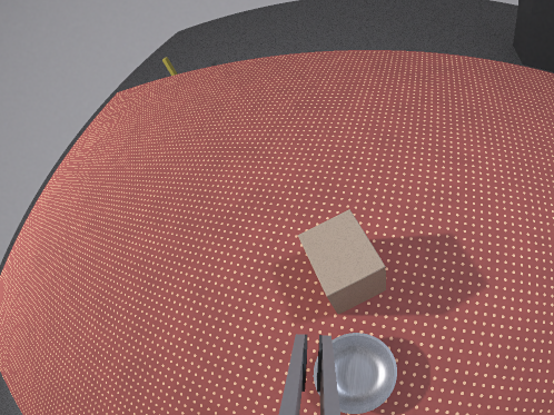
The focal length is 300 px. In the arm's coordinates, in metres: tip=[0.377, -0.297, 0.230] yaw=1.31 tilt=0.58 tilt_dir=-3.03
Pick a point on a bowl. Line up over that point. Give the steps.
Bowl: at (362, 372)
Where the gripper would land: (349, 371)
Offset right in the picture ≈ 0.014 m
Offset up in the picture ≈ -0.001 m
Picture right, in the arm's axes = (cos(yaw), sin(yaw)) = (cos(1.31), sin(1.31)) = (0.258, 0.966)
Picture up, in the arm's axes = (-sin(yaw), cos(yaw)) = (-0.966, 0.258)
Move = offset right × picture right + offset up × picture up = 0.014 × (0.258, 0.966) + (-0.001) × (-0.966, 0.258) = (0.005, 0.013) m
New position = tip + move = (0.377, -0.297) + (0.005, 0.013) = (0.382, -0.284) m
Length of the move = √(0.005² + 0.013²) = 0.014 m
Lined up before moving (within 0.02 m)? 0.014 < 0.02, so yes
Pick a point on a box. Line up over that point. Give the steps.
Box: at (344, 262)
Where the gripper would land: (349, 371)
Offset right in the picture ≈ 0.002 m
Offset up in the picture ≈ 0.101 m
Picture right, in the arm's axes = (cos(yaw), sin(yaw)) = (cos(1.31), sin(1.31)) = (0.258, 0.966)
Picture up, in the arm's axes = (-sin(yaw), cos(yaw)) = (-0.966, 0.258)
Move = offset right × picture right + offset up × picture up = 0.002 × (0.258, 0.966) + 0.101 × (-0.966, 0.258) = (-0.097, 0.028) m
New position = tip + move = (0.377, -0.297) + (-0.097, 0.028) = (0.280, -0.269) m
Length of the move = √((-0.097)² + 0.028²) = 0.101 m
Lined up before moving (within 0.02 m)? 0.101 ≥ 0.02, so no
